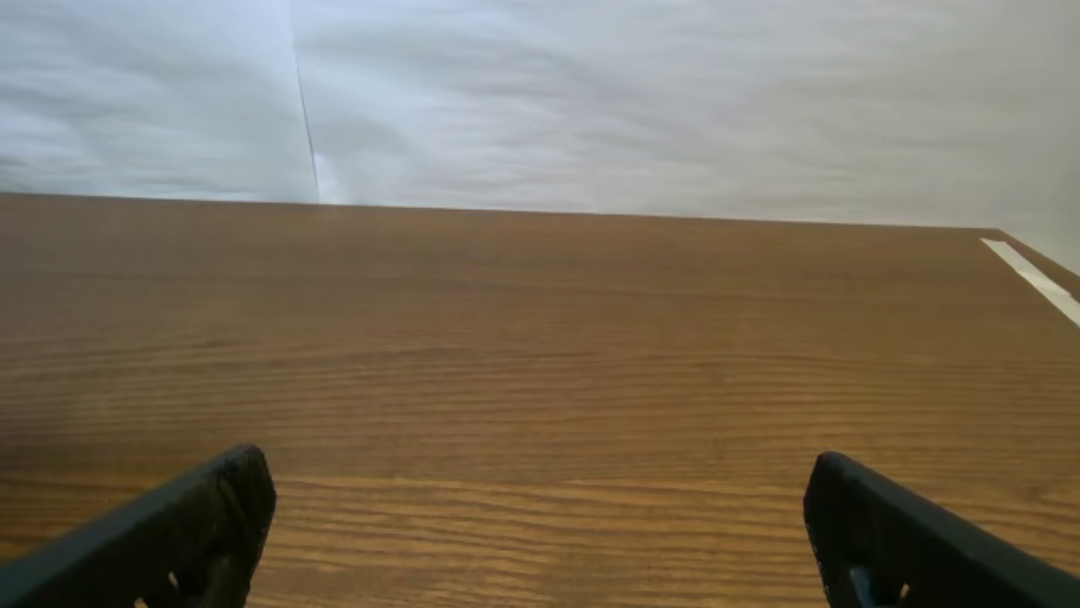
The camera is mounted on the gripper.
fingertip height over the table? I'd estimate 172 mm.
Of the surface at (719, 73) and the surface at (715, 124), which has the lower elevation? It's the surface at (715, 124).
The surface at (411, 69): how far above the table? Its height is 148 mm.
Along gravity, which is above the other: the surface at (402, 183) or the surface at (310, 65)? The surface at (310, 65) is higher.
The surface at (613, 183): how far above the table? It's 36 mm up.
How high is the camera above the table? It's 252 mm up.
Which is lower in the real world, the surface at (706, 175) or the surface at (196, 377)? The surface at (196, 377) is lower.
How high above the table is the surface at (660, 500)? Its height is 0 mm.
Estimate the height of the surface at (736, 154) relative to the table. Its height is 76 mm.
